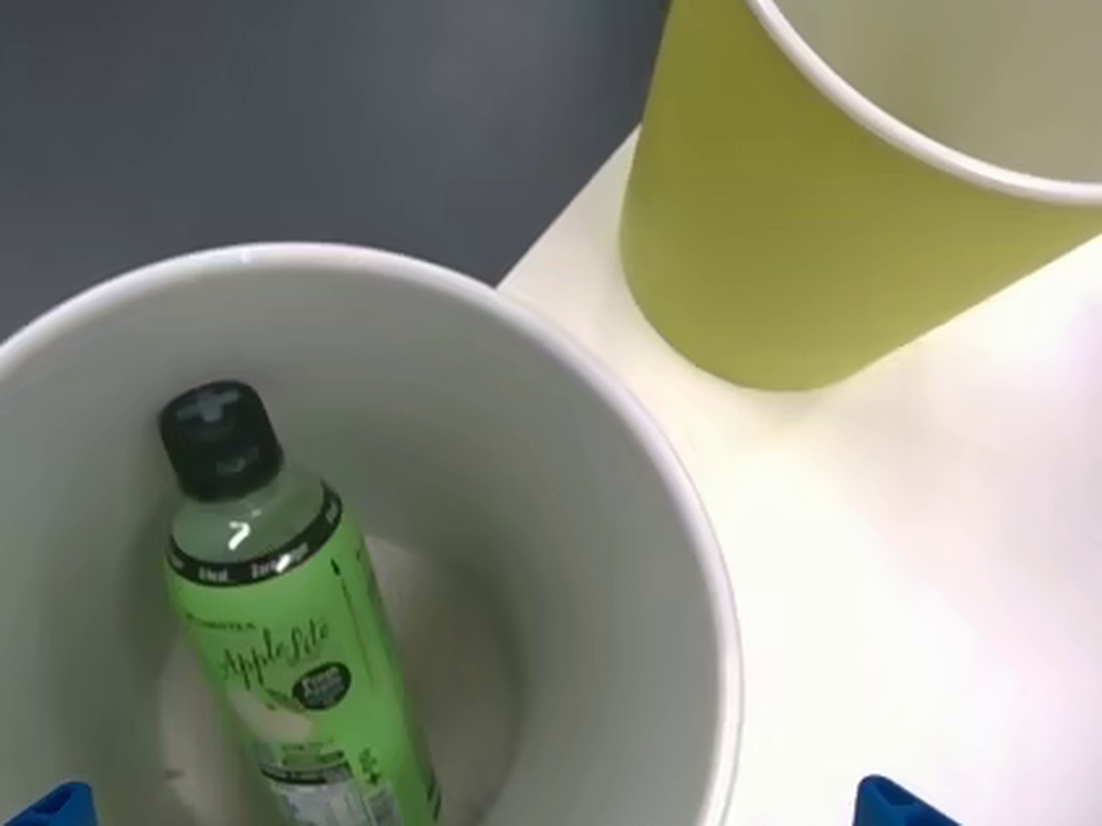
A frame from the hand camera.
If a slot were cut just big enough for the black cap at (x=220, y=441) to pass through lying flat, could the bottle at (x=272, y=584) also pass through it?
no

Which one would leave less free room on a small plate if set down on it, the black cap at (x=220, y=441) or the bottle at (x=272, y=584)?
the bottle

